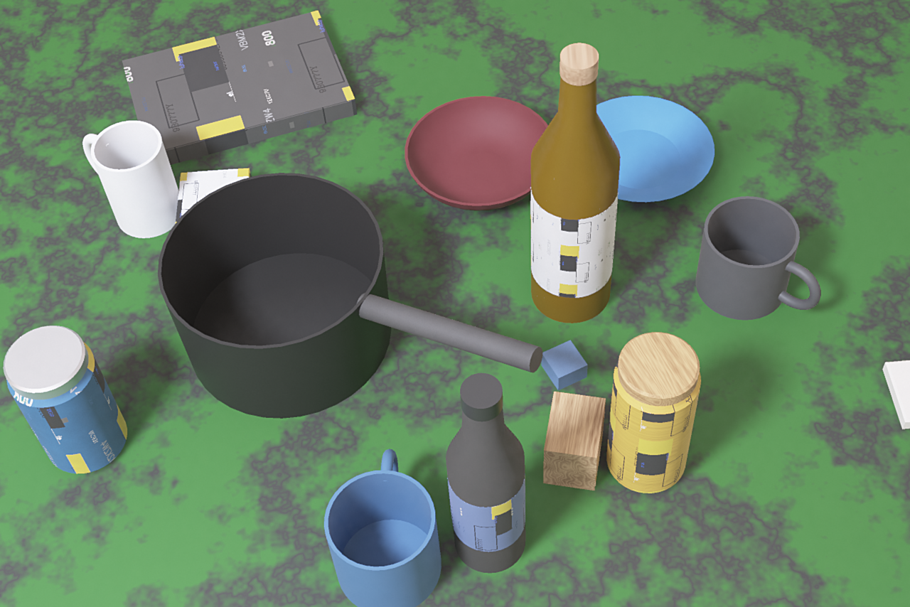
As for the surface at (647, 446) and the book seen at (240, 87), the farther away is the book seen at (240, 87).
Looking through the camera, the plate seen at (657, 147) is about 1.35 m away.
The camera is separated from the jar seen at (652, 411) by 1.00 m.
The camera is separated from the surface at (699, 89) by 1.40 m.
